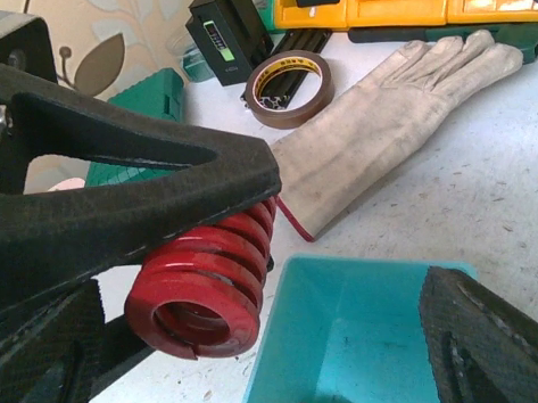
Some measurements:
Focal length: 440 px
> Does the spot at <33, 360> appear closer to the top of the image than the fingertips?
Nope
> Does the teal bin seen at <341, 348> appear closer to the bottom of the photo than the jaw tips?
Yep
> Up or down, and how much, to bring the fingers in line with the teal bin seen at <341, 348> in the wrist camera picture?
Down 17.9 centimetres
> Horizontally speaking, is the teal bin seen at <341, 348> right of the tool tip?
Yep
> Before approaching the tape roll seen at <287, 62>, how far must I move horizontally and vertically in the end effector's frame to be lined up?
Right 3.5 centimetres, down 7.6 centimetres
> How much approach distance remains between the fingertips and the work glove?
Roughly 28.7 centimetres
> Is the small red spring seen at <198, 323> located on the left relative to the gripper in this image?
Yep
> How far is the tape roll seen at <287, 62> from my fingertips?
Roughly 44.0 centimetres
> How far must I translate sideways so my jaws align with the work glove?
Right 10.9 centimetres
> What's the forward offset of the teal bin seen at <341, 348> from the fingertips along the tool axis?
Roughly 12.8 centimetres
